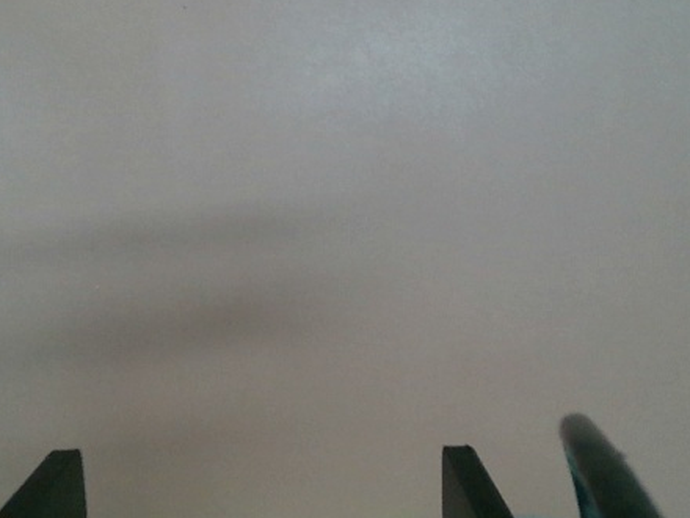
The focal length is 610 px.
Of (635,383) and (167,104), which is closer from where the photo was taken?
(167,104)

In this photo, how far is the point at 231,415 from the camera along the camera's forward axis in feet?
2.23

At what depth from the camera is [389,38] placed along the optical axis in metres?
0.60

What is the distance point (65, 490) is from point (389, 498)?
2.063ft

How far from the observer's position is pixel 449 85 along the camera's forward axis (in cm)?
61.8

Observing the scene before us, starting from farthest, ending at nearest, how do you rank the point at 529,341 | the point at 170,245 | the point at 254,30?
1. the point at 529,341
2. the point at 170,245
3. the point at 254,30

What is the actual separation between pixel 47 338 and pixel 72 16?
34.2cm

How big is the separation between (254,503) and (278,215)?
336 millimetres

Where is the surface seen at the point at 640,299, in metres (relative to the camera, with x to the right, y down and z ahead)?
(0.319, 0.043, 0.680)

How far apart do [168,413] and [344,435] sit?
0.20 m

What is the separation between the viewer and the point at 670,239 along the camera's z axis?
2.188 feet

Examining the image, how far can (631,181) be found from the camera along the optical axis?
651 mm

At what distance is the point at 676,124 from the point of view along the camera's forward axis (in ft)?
2.10

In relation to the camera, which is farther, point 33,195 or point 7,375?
point 7,375

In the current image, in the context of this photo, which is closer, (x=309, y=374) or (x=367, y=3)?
(x=367, y=3)

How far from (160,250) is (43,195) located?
13.6cm

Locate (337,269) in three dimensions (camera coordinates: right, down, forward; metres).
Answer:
(-0.009, 0.010, 0.652)

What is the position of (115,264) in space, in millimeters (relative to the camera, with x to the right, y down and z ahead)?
(-247, 6, 637)

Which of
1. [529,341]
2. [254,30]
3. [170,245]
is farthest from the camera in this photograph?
[529,341]

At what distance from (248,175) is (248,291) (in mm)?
125

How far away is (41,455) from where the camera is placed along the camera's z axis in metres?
0.68

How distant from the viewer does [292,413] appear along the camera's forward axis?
26.94 inches

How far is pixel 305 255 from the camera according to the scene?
0.65 metres
